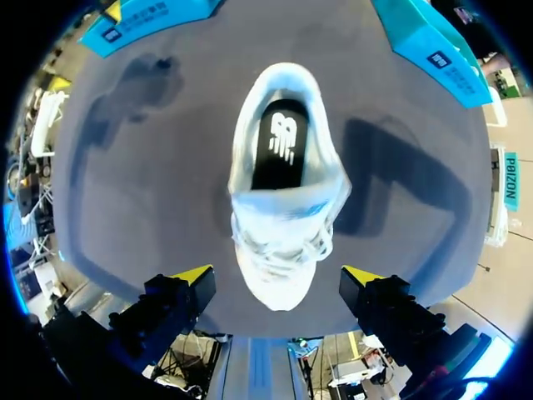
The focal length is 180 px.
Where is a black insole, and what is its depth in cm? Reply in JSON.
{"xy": [281, 142], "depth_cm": 18.7}
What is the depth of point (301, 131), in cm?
18.2
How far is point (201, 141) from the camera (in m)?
0.222
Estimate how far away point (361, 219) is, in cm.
25.4
